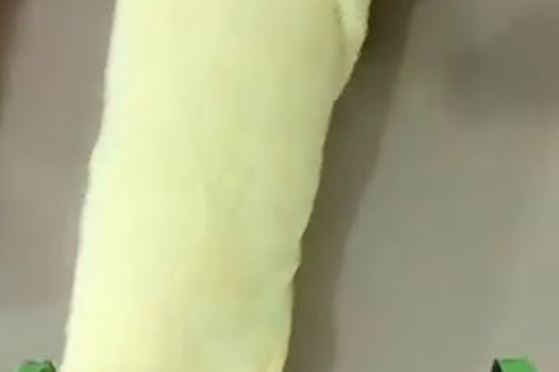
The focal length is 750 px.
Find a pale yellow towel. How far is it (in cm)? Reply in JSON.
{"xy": [223, 146], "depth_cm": 21.4}
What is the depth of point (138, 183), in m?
0.219
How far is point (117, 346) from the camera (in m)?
0.232
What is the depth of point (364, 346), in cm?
27.2
